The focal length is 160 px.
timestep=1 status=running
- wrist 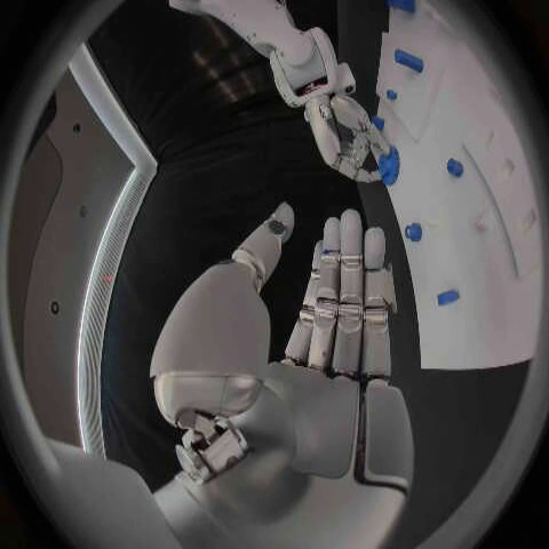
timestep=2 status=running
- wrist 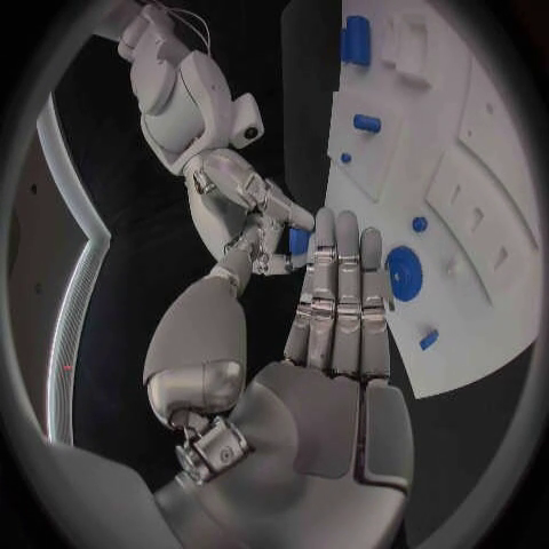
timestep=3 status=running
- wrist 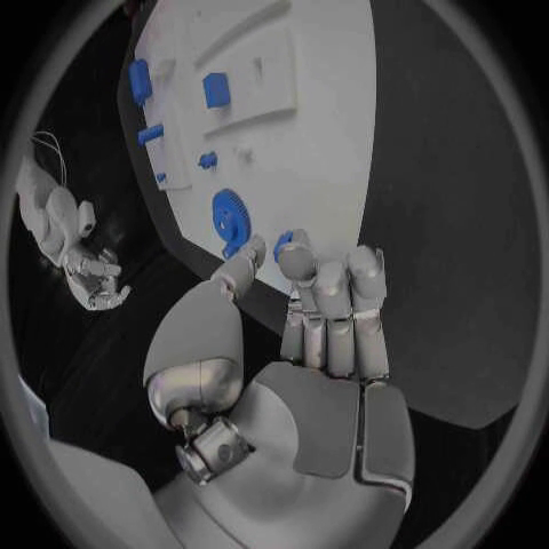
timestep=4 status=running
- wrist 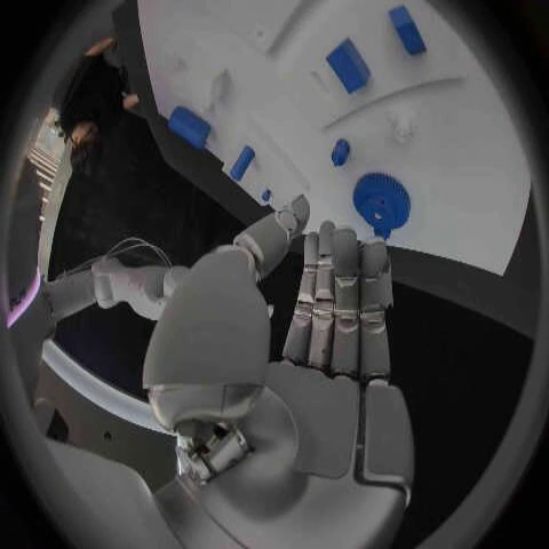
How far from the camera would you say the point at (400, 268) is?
239 millimetres

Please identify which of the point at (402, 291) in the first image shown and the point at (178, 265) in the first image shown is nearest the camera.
the point at (402, 291) in the first image shown

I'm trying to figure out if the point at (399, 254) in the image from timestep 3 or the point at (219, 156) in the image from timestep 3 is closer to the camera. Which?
the point at (399, 254) in the image from timestep 3

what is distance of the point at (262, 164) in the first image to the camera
931 millimetres

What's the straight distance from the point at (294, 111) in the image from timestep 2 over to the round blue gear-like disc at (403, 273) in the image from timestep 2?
531 millimetres

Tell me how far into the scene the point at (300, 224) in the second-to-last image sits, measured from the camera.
141 millimetres

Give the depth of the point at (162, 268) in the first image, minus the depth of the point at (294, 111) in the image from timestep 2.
415 millimetres

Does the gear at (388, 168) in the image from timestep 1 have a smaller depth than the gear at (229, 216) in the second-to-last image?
no

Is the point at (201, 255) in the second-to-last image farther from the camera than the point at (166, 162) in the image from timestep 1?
no

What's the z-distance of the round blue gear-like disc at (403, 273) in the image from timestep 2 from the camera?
164 millimetres

